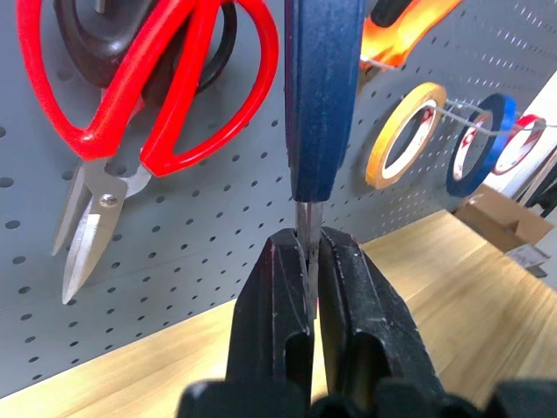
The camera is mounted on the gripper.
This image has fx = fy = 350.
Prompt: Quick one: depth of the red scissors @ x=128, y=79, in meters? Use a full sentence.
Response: Relative to the camera, the red scissors @ x=128, y=79 sits at a depth of 0.114 meters.

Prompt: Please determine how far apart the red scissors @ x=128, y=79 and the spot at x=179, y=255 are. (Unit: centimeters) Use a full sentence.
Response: The red scissors @ x=128, y=79 and the spot at x=179, y=255 are 17.0 centimeters apart.

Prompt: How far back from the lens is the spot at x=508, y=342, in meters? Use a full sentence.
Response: Seen from the camera, the spot at x=508, y=342 lies at a depth of 0.420 meters.

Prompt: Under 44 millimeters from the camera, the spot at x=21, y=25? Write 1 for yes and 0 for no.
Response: 0

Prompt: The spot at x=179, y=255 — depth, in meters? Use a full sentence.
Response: The spot at x=179, y=255 sits 0.263 meters from the camera.

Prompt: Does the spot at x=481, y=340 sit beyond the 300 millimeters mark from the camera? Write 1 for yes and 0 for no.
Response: 1

